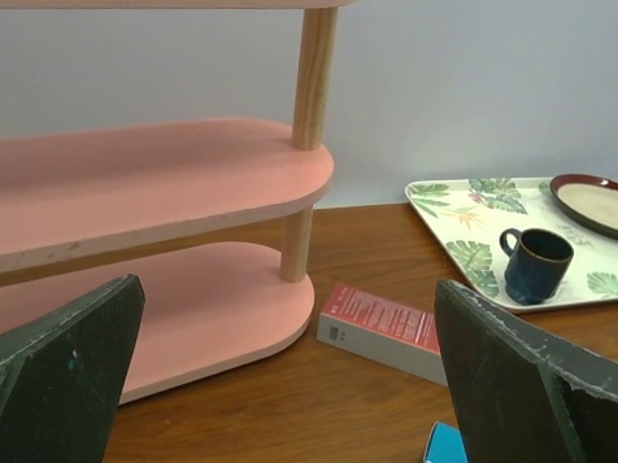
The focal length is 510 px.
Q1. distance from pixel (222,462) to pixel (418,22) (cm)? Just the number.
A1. 59.6

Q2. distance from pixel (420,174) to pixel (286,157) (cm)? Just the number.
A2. 42.6

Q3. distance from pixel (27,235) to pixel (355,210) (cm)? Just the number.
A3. 51.2

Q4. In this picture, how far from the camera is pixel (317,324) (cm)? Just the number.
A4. 57.0

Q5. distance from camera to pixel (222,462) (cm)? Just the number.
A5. 43.0

